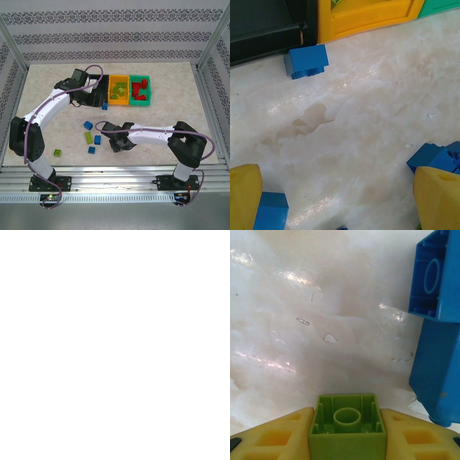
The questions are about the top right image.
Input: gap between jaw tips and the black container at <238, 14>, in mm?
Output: approx. 192mm
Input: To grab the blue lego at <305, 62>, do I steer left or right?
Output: left
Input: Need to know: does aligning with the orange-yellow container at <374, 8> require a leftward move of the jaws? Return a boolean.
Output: false
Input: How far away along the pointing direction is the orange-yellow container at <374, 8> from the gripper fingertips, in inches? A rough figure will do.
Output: approx. 6in
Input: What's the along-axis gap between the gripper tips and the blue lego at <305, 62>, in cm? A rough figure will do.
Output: approx. 12cm
